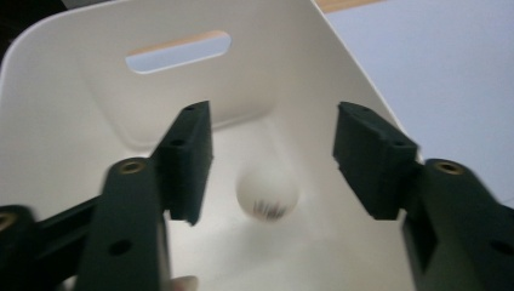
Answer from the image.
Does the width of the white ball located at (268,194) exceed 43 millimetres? Yes
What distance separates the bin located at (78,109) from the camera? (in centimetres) Maybe 19.5 centimetres.
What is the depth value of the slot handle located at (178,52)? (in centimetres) The camera is 33.9 centimetres from the slot handle located at (178,52).
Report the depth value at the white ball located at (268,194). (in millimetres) It's about 256 millimetres away.
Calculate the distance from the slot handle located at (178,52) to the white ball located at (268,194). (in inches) My estimate is 8.6 inches.
